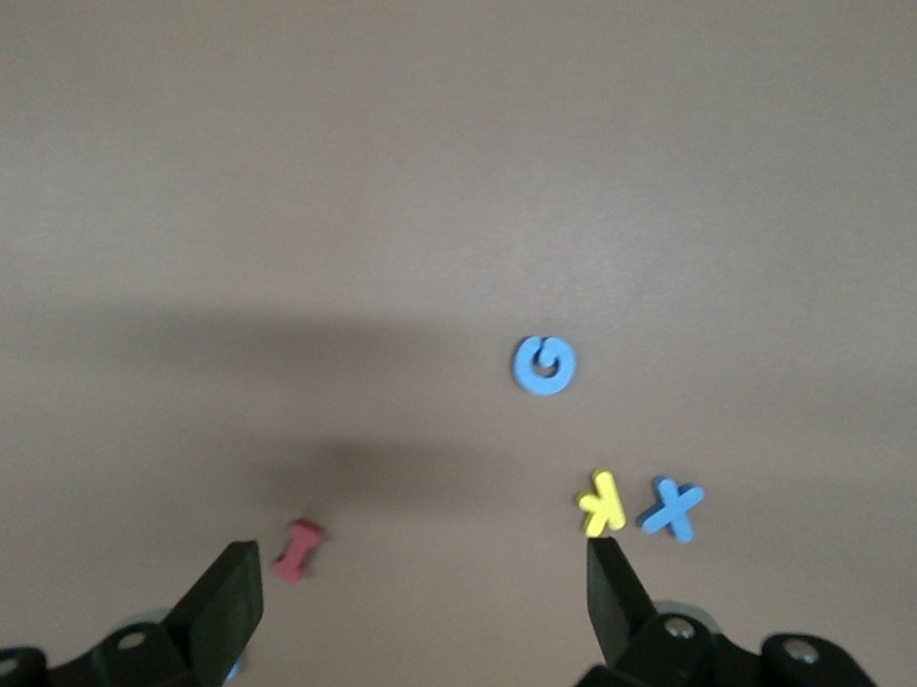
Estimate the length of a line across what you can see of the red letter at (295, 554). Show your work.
True span ≈ 3.4 cm
Edges: (285, 578), (312, 521)
Span in pixels = √((312 - 285)² + (578 - 521)²) = 63 px
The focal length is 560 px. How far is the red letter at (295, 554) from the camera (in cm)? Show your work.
Distance from the camera = focal length × true span / span in pixels = 560 × 3.4 / 63 = 30.2 cm
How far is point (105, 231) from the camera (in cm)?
28.7
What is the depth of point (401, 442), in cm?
30.0
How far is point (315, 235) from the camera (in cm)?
29.0
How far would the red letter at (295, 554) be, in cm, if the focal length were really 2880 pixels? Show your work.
Distance from the camera = focal length × true span / span in pixels = 2880 × 3.4 / 63 = 155.4 cm
